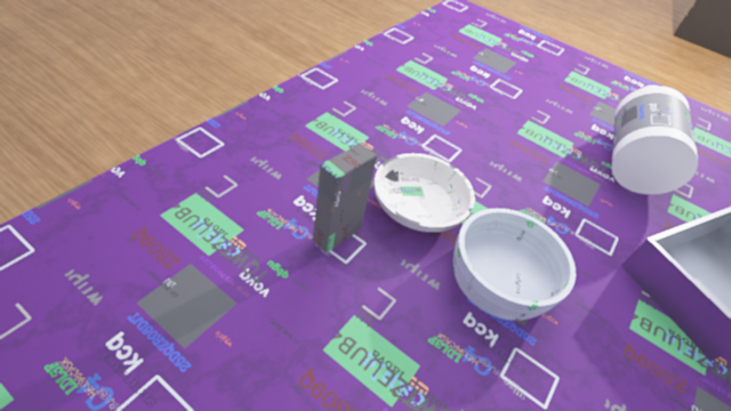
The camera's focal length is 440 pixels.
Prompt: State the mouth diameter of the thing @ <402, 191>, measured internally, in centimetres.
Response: 8.1 cm.

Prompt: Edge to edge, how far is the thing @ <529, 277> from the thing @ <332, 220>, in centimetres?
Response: 7.4 cm.

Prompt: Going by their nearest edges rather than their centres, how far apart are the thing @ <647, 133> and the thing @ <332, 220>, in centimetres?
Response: 26.8 cm.

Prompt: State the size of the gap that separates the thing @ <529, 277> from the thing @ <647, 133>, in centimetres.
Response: 14.5 cm.

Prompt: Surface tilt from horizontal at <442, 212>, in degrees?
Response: 1°.

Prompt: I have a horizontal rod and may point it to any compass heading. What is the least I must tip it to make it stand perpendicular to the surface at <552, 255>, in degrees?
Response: 7°.

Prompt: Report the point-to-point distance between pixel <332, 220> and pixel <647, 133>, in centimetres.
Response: 31.4 cm.

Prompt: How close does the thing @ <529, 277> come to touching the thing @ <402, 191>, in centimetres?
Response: 0.5 cm.

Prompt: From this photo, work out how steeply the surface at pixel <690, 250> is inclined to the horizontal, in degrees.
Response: 0°.

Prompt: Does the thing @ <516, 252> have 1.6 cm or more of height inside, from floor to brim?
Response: Yes.

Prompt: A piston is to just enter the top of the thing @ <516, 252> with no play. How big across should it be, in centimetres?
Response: 8.1 cm.

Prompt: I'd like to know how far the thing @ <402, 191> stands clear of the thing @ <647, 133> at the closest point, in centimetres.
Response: 16.4 cm.

